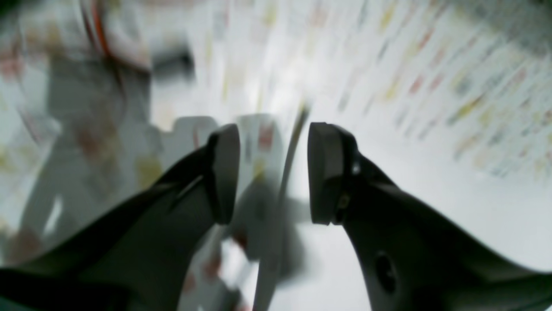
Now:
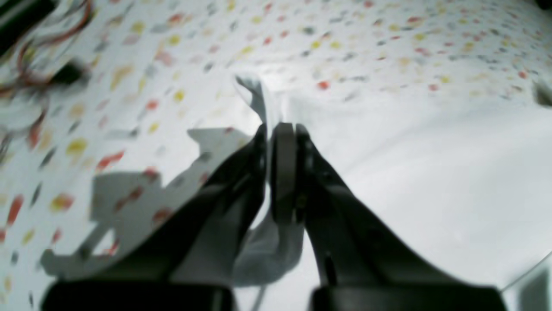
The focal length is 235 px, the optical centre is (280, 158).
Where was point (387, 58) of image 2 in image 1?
[527, 155]
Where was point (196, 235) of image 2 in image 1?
on the gripper
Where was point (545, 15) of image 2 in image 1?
out of view
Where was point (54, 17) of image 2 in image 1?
out of view
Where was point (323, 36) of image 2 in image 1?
[471, 101]
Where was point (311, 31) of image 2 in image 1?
[461, 89]
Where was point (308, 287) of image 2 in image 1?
out of view
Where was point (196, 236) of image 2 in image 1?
on the gripper
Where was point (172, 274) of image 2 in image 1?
on the gripper
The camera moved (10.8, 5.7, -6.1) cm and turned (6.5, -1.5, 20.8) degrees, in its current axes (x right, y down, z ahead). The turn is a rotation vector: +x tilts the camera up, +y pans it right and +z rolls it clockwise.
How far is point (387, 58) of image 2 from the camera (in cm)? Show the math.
In image 1: (527, 155)
Lens distortion: small
Without the rotation = (527, 155) rotated by (-6.5, 1.5, -20.8) degrees = (523, 92)
Parallax in x = 523 − 387 = 136 px
Pixels from centre = 523 − 280 = 243 px
Depth = (focal length × move right − pixels from centre × move ahead) / parallax = (235 × 10.8 − 243 × (-6.1)) / 136 = (2538 − (-1482.3)) / 136 = 4020.3 / 136 = 29.6 cm
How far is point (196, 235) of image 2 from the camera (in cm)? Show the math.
In image 1: it moves with the camera, so can't triangulate
Estimated depth ≈ 5.9 cm
